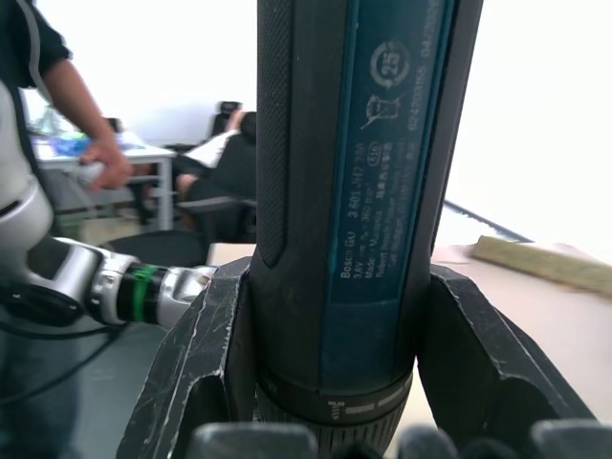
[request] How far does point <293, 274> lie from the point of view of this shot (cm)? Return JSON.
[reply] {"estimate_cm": 6.7}
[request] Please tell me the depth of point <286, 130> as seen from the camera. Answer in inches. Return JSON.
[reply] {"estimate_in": 2.4}
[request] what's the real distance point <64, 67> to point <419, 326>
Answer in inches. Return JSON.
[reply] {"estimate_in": 35.4}
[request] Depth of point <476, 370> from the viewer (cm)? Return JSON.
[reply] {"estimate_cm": 6.1}
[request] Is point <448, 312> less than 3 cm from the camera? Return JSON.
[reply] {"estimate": false}
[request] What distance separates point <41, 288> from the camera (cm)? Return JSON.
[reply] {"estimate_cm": 30.4}
